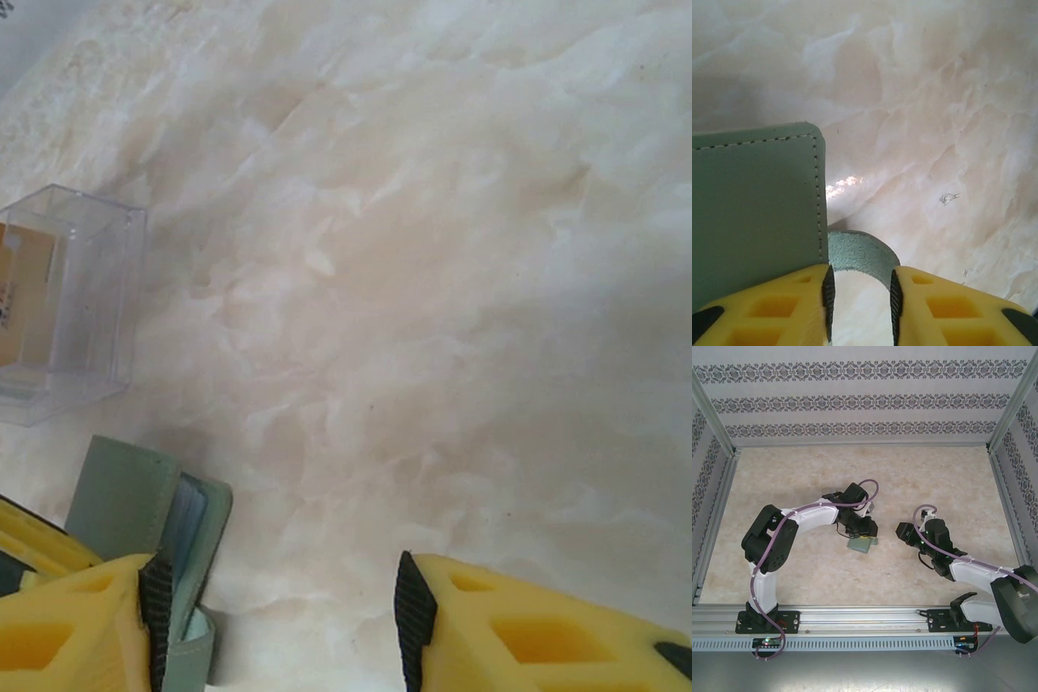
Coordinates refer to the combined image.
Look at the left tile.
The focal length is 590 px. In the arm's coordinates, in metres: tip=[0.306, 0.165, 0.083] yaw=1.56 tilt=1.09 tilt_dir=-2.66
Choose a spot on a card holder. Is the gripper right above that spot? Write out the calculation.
Card holder: pixel (123, 496)
Spot straight below the gripper: (482, 602)
Offset right in the image ~ -0.119 m
Offset up in the image ~ 0.041 m
Image right, in the arm's axes = (cos(yaw), sin(yaw)) = (cos(1.56), sin(1.56)) = (0.011, 1.000)
Image up, in the arm's axes = (-sin(yaw), cos(yaw)) = (-1.000, 0.011)
Move = offset right * image right + offset up * image up = -0.119 * (0.011, 1.000) + 0.041 * (-1.000, 0.011) = (-0.042, -0.119) m
Target = tip + move = (0.306, 0.165) + (-0.042, -0.119) = (0.264, 0.046) m
Length of the move = sqrt((-0.042)**2 + (-0.119)**2) = 0.126 m
Lined up (within 0.02 m)? 0.126 >= 0.02, so no
